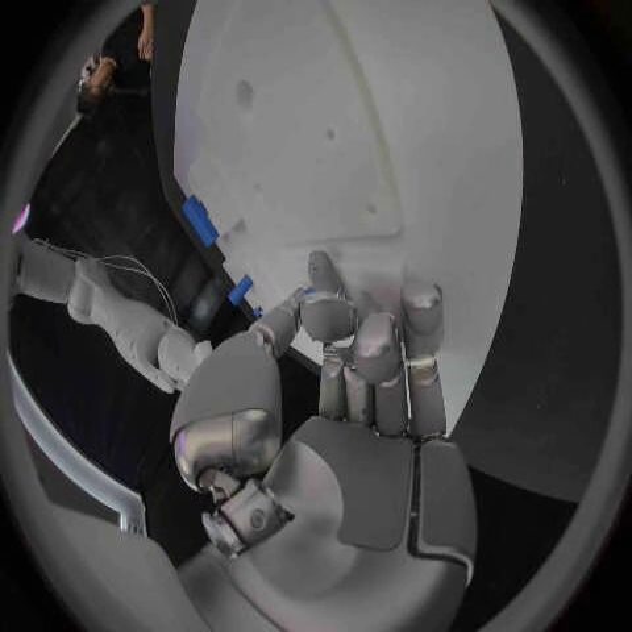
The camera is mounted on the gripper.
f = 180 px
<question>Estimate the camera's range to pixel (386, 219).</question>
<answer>About 6.8 cm.</answer>
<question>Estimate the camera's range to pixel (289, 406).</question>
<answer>About 80.0 cm.</answer>
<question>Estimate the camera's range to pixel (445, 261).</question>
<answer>About 6.7 cm.</answer>
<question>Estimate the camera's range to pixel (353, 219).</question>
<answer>About 7.9 cm.</answer>
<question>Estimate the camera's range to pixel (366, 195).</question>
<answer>About 6.6 cm.</answer>
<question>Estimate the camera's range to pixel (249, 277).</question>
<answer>About 22.5 cm.</answer>
